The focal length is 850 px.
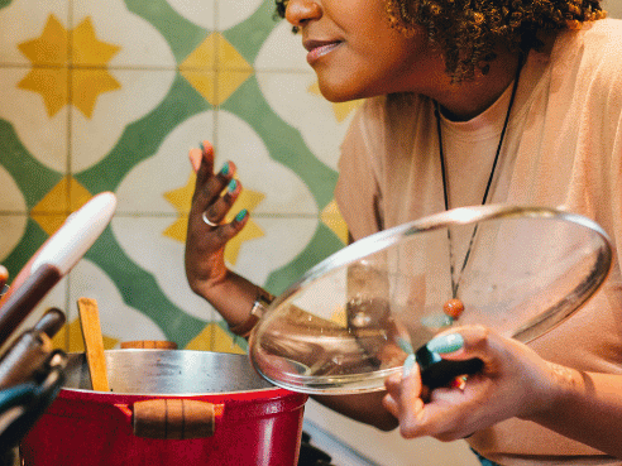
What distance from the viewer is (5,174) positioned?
1566mm

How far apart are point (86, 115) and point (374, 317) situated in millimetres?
1111

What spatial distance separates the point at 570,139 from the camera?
88 cm

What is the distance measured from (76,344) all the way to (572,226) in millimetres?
1252

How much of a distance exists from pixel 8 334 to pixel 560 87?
620mm

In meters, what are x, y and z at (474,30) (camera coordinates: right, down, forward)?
(0.16, -0.20, 0.88)

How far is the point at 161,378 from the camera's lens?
3.05 feet

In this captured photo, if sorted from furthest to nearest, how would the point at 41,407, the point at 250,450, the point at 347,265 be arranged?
the point at 250,450 > the point at 347,265 > the point at 41,407

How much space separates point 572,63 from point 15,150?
1.06 metres

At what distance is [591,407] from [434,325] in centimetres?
14

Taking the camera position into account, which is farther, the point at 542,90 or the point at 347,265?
the point at 542,90

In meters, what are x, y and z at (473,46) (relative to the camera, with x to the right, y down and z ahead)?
(0.16, -0.19, 0.89)

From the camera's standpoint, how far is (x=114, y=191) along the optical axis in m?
1.64

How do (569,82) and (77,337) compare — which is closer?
(569,82)

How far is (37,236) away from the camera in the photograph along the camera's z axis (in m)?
1.59

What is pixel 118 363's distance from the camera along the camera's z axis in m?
0.92

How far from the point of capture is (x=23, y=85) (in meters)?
1.57

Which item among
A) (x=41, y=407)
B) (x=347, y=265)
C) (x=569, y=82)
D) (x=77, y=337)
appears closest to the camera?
(x=41, y=407)

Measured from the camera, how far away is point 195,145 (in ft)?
5.45

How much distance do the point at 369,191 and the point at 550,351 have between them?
0.33 meters

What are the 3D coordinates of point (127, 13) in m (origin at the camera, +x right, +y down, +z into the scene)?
(-0.36, -0.43, 1.61)

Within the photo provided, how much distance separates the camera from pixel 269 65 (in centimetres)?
169

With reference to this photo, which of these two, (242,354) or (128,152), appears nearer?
(242,354)
